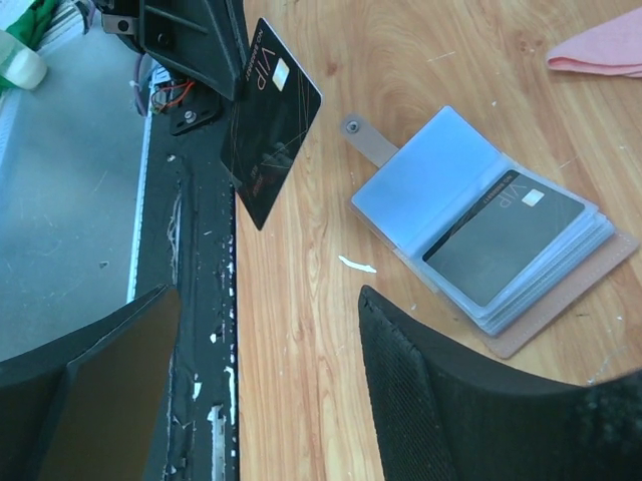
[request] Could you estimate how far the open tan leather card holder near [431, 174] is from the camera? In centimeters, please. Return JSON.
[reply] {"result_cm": 31.2}
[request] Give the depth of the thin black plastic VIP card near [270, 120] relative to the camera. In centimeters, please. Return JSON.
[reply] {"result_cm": 18.6}
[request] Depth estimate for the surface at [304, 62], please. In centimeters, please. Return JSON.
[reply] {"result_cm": 44.5}
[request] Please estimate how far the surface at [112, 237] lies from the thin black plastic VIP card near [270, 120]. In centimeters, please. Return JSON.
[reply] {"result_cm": 35.5}
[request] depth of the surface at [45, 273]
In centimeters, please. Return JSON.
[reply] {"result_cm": 49.9}
